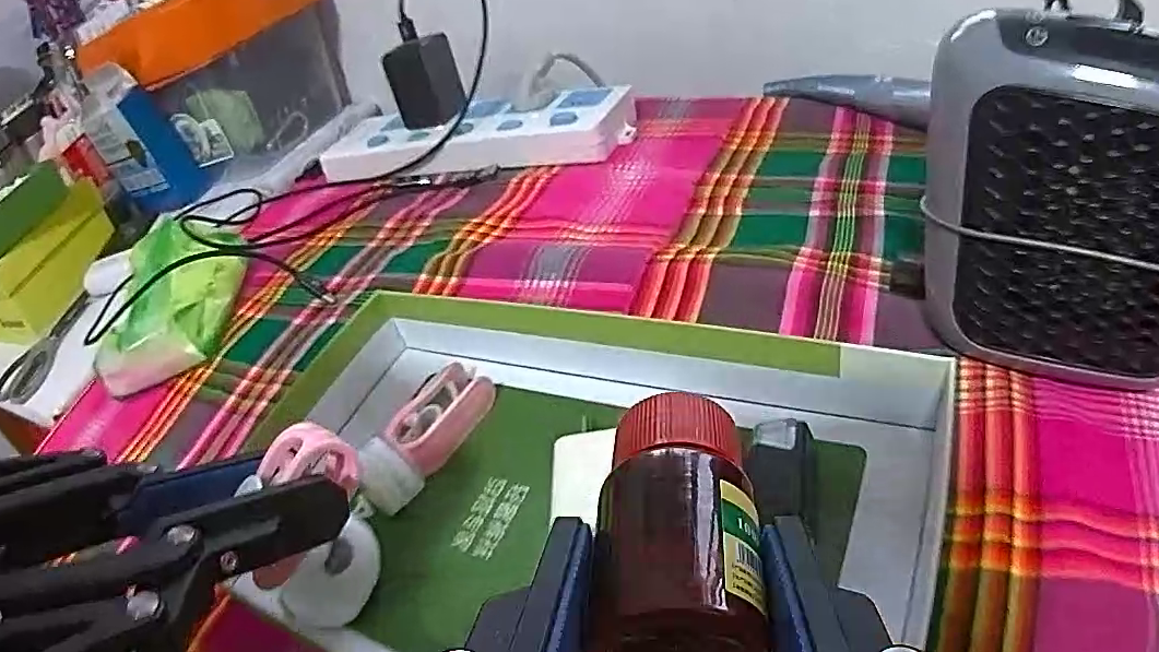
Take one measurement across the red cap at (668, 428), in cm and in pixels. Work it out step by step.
Physical span ≈ 2.4 cm
Opposite edges: (618, 428), (737, 430)
Span in the image = √((737 − 618)² + (430 − 428)²) = 119 px
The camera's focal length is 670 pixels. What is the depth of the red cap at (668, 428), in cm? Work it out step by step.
Distance = focal length × physical span ÷ span in the image = 670 × 2.4 ÷ 119 = 13.5 cm
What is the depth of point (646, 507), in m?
0.115
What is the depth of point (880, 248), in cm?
30.8
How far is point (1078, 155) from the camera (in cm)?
16.9
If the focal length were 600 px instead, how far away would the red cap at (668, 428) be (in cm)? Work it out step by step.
Distance = focal length × physical span ÷ span in the image = 600 × 2.4 ÷ 119 = 12.1 cm
